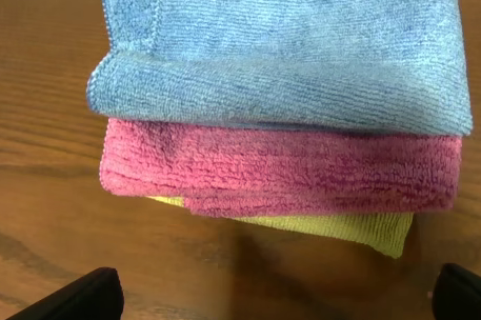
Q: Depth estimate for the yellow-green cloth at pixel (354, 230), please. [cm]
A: 16.6 cm.
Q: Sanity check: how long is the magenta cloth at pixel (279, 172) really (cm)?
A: 15.2 cm.
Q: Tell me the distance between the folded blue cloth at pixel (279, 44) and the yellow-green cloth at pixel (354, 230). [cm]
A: 9.3 cm.
